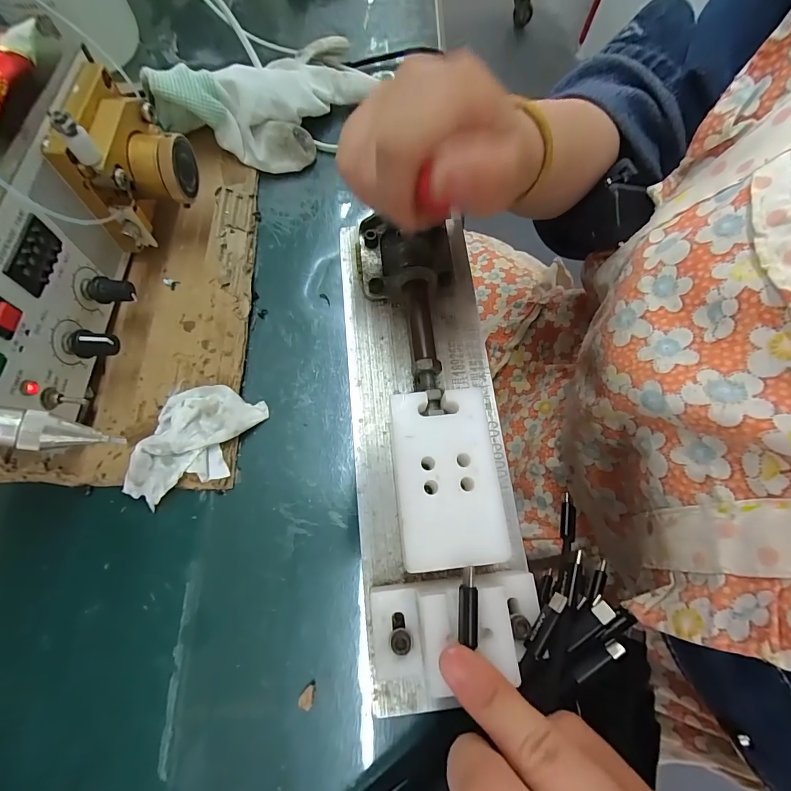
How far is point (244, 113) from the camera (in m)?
0.244
